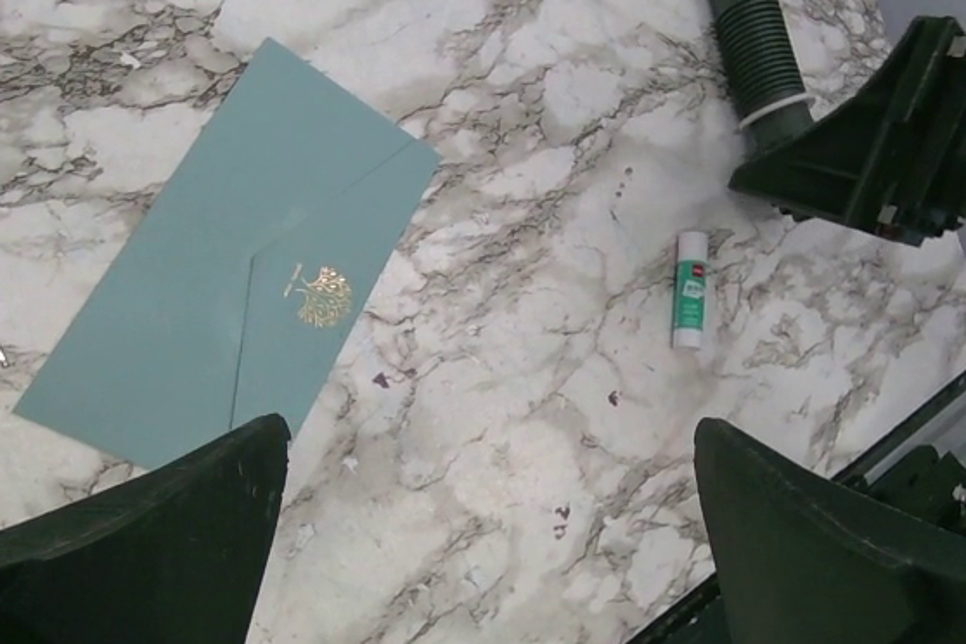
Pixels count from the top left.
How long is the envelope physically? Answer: 21.9 centimeters.
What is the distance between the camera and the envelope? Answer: 33.1 centimeters.
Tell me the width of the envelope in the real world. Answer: 11.1 centimeters.
